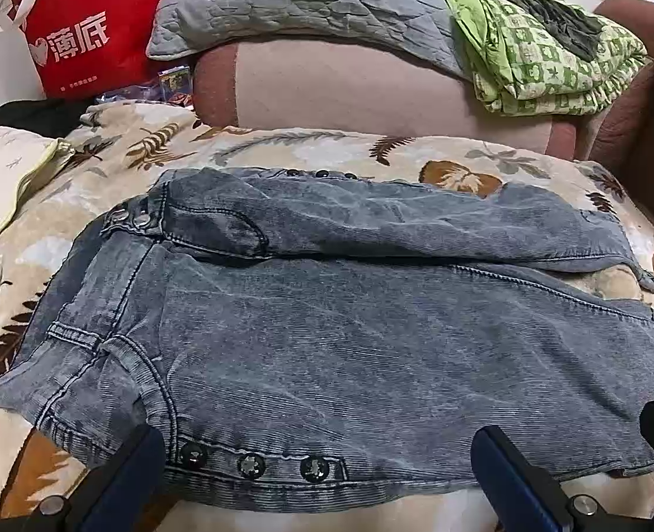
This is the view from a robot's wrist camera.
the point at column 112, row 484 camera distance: 6.6 cm.
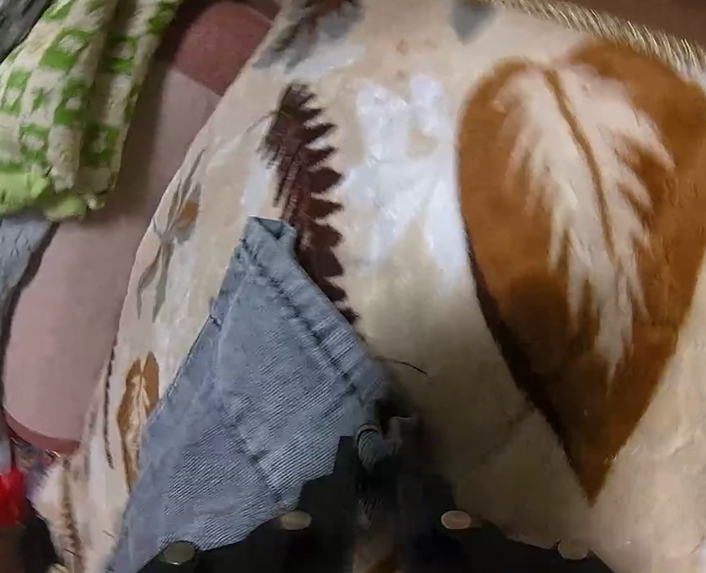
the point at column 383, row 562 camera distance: 10.7 cm.
